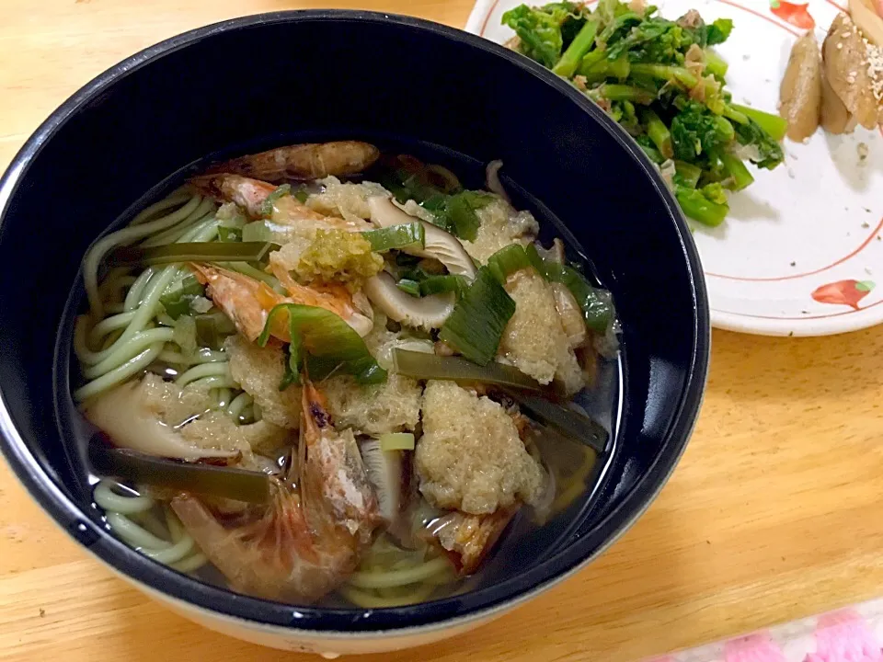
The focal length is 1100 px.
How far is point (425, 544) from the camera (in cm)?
25.1
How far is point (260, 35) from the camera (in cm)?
26.2
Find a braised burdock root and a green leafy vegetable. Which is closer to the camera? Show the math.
Braised burdock root: at (802, 89), depth ≈ 38.4 cm
Green leafy vegetable: at (323, 344), depth ≈ 24.4 cm
Comparison: 24.4 < 38.4
Closer: green leafy vegetable
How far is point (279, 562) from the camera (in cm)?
23.8
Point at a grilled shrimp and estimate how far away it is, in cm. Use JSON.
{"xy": [295, 519], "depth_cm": 24.3}
